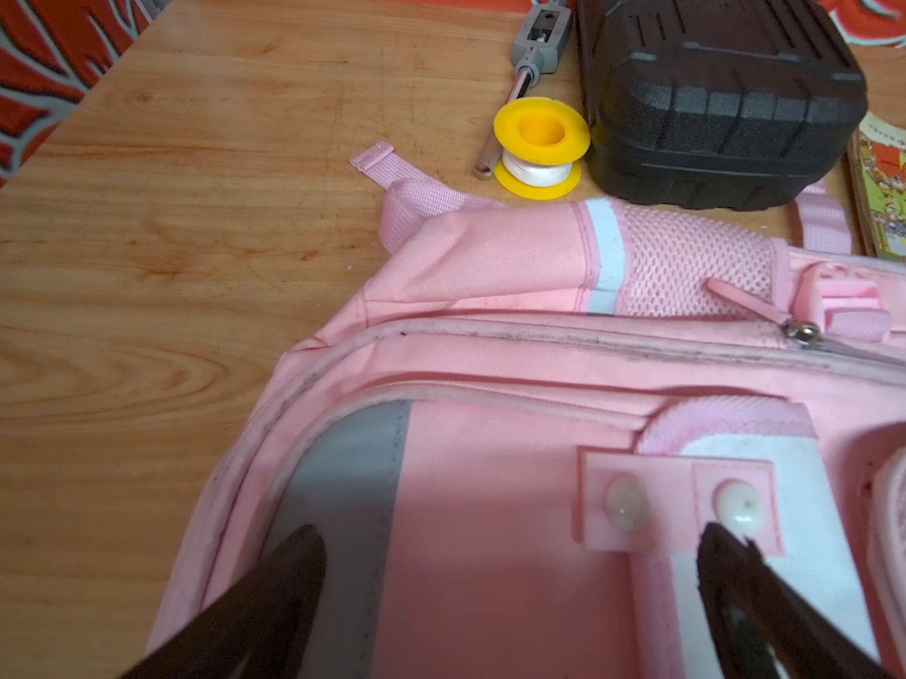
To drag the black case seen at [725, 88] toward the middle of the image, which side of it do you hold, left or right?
Left.

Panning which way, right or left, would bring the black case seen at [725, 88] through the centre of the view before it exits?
Right.

